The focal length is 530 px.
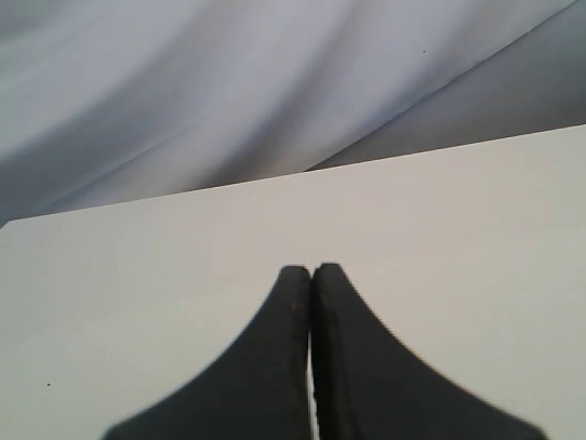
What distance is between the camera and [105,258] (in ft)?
2.06

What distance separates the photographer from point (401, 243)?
519 mm

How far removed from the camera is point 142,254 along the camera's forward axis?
2.026 feet

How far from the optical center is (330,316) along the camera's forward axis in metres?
0.09

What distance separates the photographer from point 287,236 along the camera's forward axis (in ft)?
1.91

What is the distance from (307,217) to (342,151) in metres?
0.41

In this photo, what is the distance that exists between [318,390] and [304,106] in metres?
0.86

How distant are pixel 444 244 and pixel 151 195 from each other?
662 millimetres

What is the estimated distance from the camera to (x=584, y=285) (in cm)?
41.4

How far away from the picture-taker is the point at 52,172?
3.262 feet

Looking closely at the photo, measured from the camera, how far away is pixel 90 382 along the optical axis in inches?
17.85

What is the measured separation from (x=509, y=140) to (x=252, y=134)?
1.473 feet

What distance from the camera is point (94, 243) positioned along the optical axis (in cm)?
66.6

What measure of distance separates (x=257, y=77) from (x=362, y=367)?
0.87 m

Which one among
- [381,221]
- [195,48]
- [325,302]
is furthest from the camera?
[195,48]

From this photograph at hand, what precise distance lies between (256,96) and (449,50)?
1.113ft

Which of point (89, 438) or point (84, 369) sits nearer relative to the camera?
point (89, 438)

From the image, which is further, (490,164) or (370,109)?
(370,109)

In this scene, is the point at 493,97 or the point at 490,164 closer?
the point at 490,164

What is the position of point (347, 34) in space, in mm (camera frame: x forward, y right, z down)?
(876, 92, -313)

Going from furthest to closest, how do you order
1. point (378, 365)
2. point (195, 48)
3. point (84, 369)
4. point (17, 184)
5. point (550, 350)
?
point (17, 184), point (195, 48), point (84, 369), point (550, 350), point (378, 365)

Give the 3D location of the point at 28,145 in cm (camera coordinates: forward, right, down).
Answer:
(95.6, -46.7, -13.3)

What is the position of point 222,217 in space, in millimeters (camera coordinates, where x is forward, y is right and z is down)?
(654, -87, -3)
